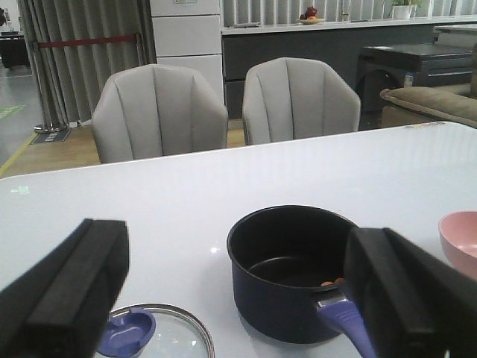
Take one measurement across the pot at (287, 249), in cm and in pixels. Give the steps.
Physical size ≈ 17.0 cm
Edges: (287, 206), (306, 343)
Size in the image = √((306 - 287)² + (343 - 206)²) = 138 px
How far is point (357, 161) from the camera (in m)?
0.863
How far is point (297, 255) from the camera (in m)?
0.525
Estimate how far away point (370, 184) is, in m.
0.756
